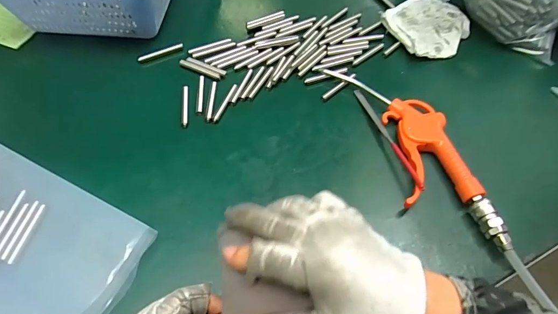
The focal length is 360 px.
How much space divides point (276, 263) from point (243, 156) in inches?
7.40

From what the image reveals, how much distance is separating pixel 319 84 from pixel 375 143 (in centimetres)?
10.9

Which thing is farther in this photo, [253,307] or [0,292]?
[0,292]

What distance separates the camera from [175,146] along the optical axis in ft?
1.320

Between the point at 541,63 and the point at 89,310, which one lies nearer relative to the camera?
the point at 89,310

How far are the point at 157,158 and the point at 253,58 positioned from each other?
179 mm

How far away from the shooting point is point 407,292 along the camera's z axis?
0.689ft

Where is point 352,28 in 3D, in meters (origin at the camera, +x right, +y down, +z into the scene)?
(0.104, -0.181, 0.499)

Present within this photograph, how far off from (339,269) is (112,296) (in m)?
0.207

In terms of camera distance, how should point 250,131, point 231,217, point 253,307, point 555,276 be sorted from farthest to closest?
point 555,276
point 250,131
point 231,217
point 253,307

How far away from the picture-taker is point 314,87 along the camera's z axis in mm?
448

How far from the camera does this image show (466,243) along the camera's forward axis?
0.330 metres

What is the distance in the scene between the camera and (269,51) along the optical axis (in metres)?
0.477

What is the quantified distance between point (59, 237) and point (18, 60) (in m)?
0.276

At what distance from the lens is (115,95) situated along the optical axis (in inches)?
17.38

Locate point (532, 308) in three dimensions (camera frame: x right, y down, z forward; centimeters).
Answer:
(17.0, 10.1, 22.3)

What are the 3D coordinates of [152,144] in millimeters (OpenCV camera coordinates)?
(-138, -13, 404)

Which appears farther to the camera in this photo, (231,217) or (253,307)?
(231,217)

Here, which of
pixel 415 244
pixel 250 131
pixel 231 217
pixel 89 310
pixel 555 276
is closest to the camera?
pixel 231 217

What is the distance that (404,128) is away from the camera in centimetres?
38.3

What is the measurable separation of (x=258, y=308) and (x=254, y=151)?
19.7cm

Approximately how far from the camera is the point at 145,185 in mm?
375

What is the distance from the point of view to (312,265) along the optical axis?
8.31 inches
